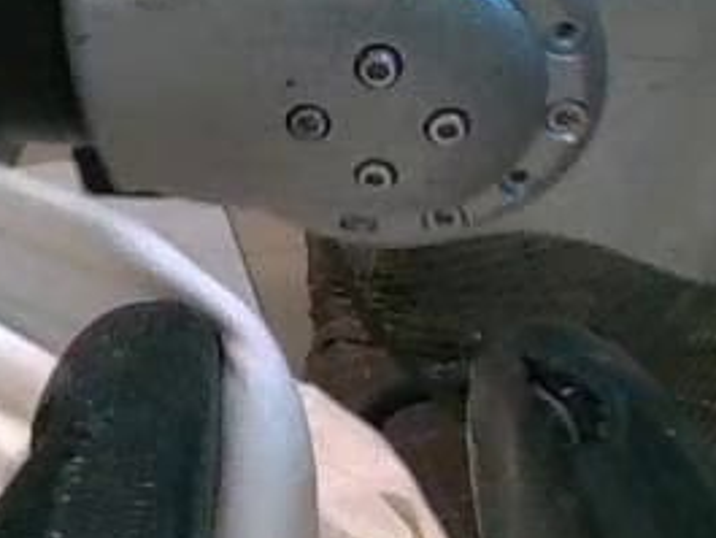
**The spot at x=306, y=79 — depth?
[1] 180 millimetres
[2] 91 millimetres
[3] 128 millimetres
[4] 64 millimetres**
[3]

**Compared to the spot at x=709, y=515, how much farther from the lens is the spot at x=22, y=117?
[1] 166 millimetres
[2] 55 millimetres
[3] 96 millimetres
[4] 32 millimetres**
[2]

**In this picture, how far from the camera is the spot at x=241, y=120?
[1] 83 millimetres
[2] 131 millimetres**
[2]

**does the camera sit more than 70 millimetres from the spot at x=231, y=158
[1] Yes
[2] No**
[1]

